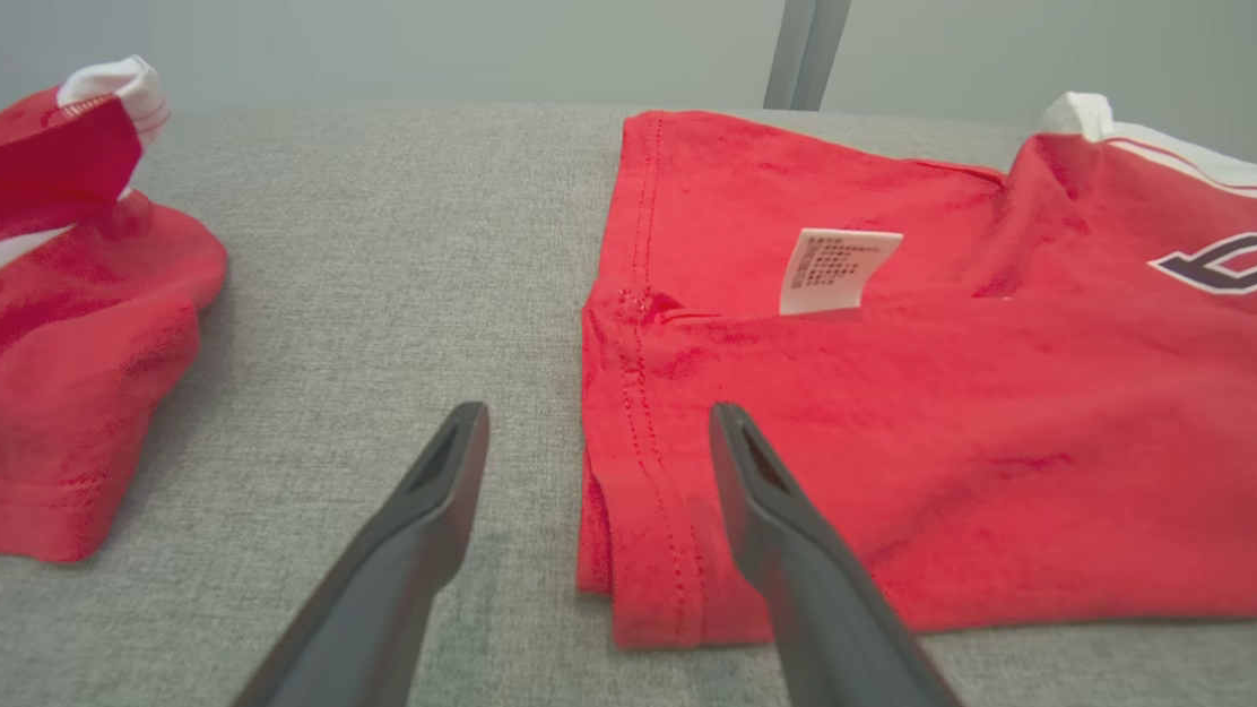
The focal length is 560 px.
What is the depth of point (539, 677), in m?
0.11
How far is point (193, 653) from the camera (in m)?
0.11
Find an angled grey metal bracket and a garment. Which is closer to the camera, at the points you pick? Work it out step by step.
Angled grey metal bracket: pixel (811, 32), depth ≈ 54.2 cm
Garment: pixel (36, 278), depth ≈ 13.3 cm
Compare the depths: 13.3 < 54.2
Closer: garment
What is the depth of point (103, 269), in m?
0.16
